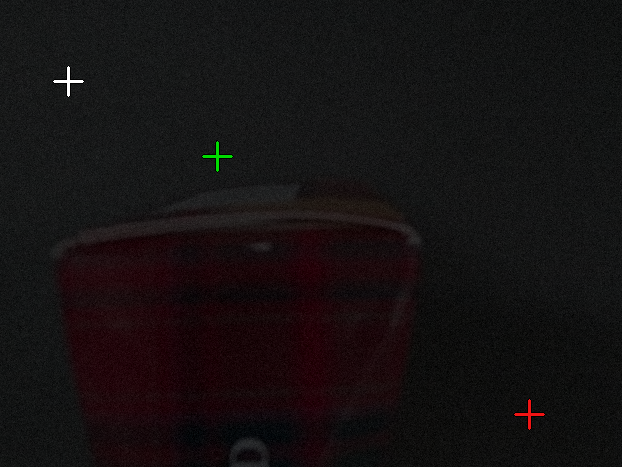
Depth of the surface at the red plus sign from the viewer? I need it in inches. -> 7.8
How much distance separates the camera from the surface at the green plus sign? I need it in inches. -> 7.7
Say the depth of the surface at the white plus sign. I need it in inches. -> 7.7
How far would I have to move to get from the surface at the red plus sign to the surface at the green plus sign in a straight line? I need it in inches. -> 3.8
